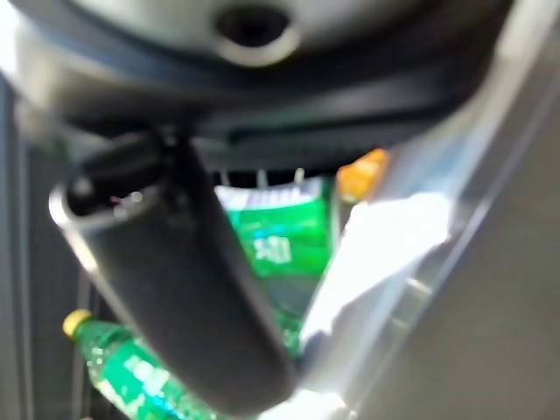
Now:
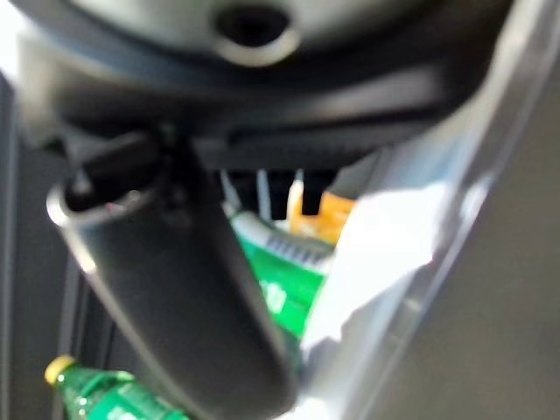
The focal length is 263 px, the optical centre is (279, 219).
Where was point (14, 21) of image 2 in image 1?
on the gripper
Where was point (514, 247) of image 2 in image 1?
[550, 199]
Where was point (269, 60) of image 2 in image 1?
on the gripper
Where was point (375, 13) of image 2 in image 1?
on the gripper
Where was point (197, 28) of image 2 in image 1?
on the gripper
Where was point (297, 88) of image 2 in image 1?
on the gripper
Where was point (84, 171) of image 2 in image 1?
on the gripper
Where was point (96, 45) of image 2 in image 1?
on the gripper
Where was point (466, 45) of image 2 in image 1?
on the gripper
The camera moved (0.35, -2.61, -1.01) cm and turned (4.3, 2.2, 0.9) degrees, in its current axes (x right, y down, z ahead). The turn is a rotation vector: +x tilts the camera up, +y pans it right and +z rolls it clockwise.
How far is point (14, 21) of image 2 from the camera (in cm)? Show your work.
In image 1: it moves with the camera, so can't triangulate
Estimated depth ≈ 4.1 cm
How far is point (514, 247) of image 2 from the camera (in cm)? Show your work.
In image 1: (550, 199)
Lens distortion: small
Without the rotation = (550, 199) rotated by (-4.3, -2.2, -0.9) degrees = (529, 215)
Shift in y = 215 - 247 = -32 px
Pixels from centre = 215 - 219 = -4 px
Depth = (focal length · move down - pixels from centre · move ahead) / shift = (263 · (-2.61) - (-4) · (-1.01)) / (-32) = (-686.43 - 4.04) / (-32) = -690.47 / (-32) = 21.6 cm
